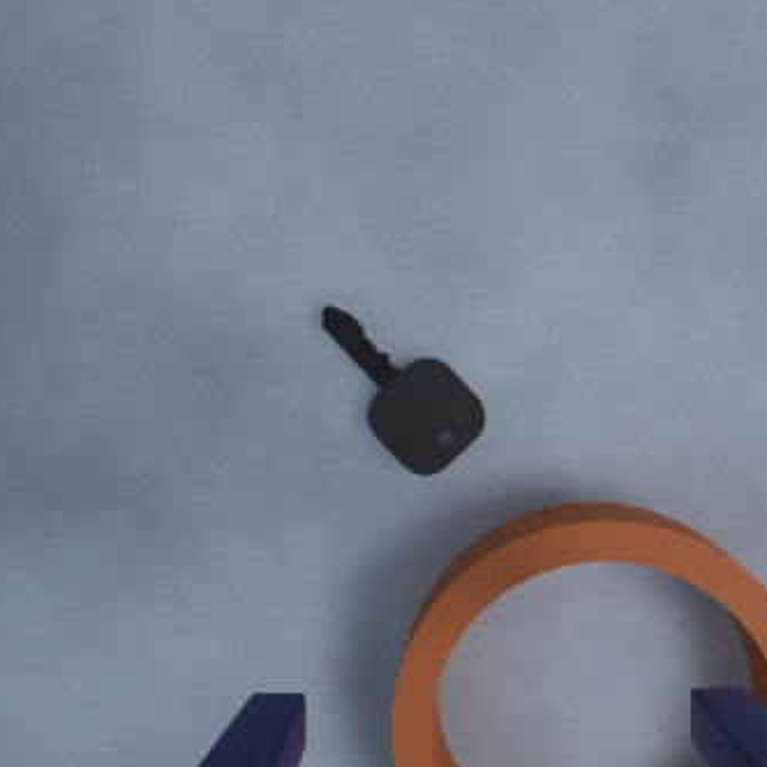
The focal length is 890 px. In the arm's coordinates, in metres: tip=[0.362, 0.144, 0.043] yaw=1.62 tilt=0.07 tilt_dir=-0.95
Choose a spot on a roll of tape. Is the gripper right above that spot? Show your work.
Roll of tape: pixel (569, 544)
Spot straight below the gripper: (493, 602)
Error right in the picture ≈ 0.017 m
Error up in the picture ≈ 0.019 m
Picture right, in the arm's axes = (cos(yaw), sin(yaw)) = (cos(1.62), sin(1.62)) = (-0.049, 0.999)
Picture up, in the arm's axes = (-sin(yaw), cos(yaw)) = (-0.999, -0.049)
Move = error right × picture right + error up × picture up = 0.017 × (-0.049, 0.999) + 0.019 × (-0.999, -0.049) = (-0.020, 0.016) m
Target = tip + move = (0.362, 0.144) + (-0.020, 0.016) = (0.342, 0.160) m
Distance to move = √((-0.020)² + 0.016²) = 0.026 m
Lined up (within 0.02 m)? 0.026 ≥ 0.02, so no
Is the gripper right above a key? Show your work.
Key: pixel (412, 400)
Spot straight below the gripper: (493, 602)
Error right in the picture ≈ -0.019 m
Error up in the picture ≈ 0.049 m
Picture right, in the arm's axes = (cos(yaw), sin(yaw)) = (cos(1.62), sin(1.62)) = (-0.049, 0.999)
Picture up, in the arm's axes = (-sin(yaw), cos(yaw)) = (-0.999, -0.049)
Move = error right × picture right + error up × picture up = -0.019 × (-0.049, 0.999) + 0.049 × (-0.999, -0.049) = (-0.048, -0.021) m
Target = tip + move = (0.362, 0.144) + (-0.048, -0.021) = (0.314, 0.123) m
Distance to move = √((-0.048)² + (-0.021)²) = 0.052 m
Lined up (within 0.02 m)? 0.052 ≥ 0.02, so no
